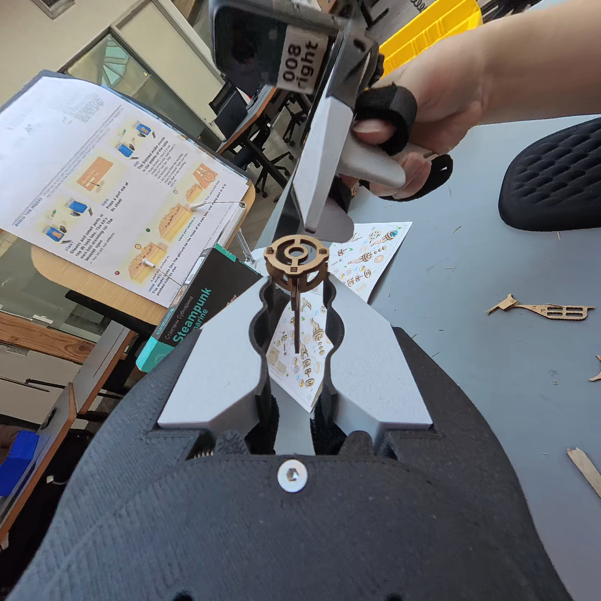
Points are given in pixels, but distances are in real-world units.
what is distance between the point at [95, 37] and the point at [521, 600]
539.6 cm.
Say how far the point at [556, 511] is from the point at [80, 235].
60.2 cm.
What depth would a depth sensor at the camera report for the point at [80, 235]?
38.9 cm.
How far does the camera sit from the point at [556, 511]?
16.5 cm.
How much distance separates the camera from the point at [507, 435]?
19.7 cm.
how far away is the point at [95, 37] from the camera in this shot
324.3 cm.
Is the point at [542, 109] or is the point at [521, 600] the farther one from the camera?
The point at [542, 109].
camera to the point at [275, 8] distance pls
16.1 cm.
